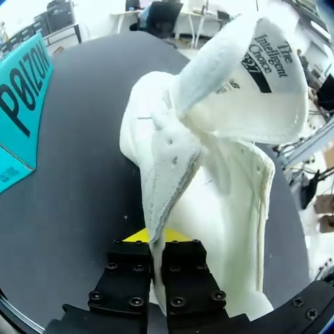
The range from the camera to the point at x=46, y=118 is 8 inches.
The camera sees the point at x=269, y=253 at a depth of 6 inches.
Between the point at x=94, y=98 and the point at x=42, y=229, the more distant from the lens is the point at x=94, y=98.
